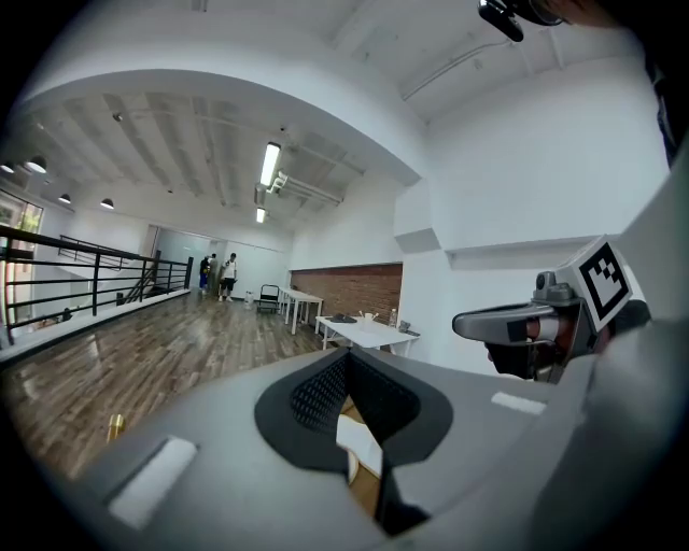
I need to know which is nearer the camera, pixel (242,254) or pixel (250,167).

pixel (250,167)

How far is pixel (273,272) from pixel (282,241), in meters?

about 1.16 m

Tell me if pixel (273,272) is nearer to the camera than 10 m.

yes

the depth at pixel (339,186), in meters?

about 3.23 m

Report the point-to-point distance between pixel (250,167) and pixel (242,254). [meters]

about 2.99 m

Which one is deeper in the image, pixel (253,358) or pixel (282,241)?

pixel (282,241)

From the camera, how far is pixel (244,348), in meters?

about 1.98 m

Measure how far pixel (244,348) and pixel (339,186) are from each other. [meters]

about 3.42 m

